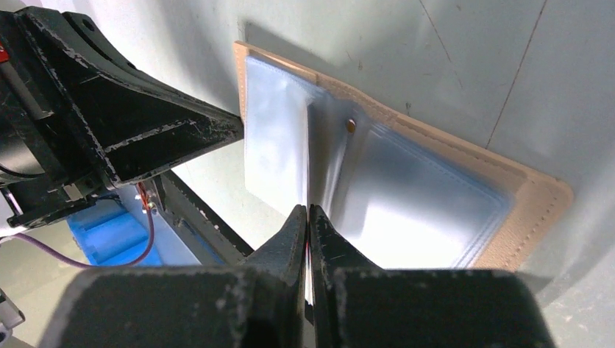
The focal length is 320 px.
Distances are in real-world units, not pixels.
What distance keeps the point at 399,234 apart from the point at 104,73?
0.563 feet

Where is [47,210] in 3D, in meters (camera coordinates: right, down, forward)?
(-0.314, 0.044, 0.380)

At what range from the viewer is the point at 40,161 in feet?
0.547

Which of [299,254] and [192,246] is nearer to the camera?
[299,254]

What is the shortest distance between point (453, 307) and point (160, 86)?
0.657 feet

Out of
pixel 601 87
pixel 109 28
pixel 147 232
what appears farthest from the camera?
pixel 147 232

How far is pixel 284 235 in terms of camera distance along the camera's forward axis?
0.105 m

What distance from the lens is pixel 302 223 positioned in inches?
4.68

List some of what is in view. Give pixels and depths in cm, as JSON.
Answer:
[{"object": "open tan card holder", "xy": [532, 199], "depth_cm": 9.9}]

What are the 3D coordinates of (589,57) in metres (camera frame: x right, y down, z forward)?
(0.069, -0.028, 0.076)

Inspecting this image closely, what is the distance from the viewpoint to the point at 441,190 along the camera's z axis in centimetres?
11.8

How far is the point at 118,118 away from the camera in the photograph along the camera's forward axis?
0.604 ft

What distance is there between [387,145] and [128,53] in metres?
0.297

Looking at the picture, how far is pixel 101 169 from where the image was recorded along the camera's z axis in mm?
181

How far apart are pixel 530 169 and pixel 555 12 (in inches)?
1.71

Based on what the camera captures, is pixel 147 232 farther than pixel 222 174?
Yes

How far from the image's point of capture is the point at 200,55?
0.211 metres

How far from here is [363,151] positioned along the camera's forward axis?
137mm
